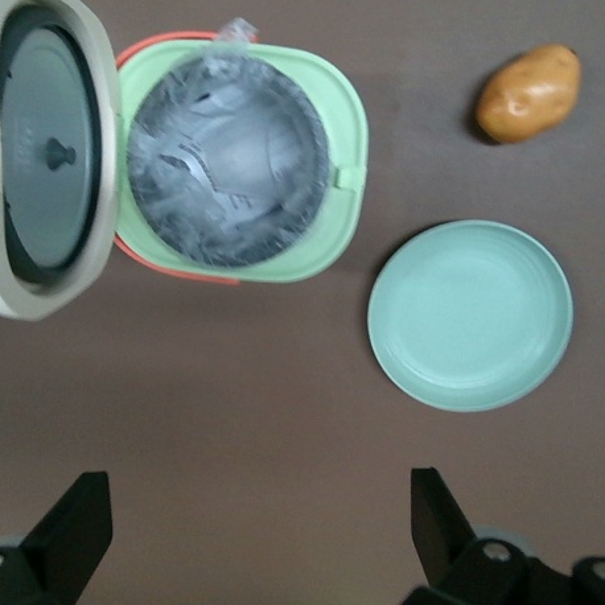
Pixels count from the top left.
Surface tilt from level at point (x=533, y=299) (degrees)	13
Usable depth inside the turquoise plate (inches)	0.7
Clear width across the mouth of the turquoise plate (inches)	7.4
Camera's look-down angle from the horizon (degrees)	74
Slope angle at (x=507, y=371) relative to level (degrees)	20
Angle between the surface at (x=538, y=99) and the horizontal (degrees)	7
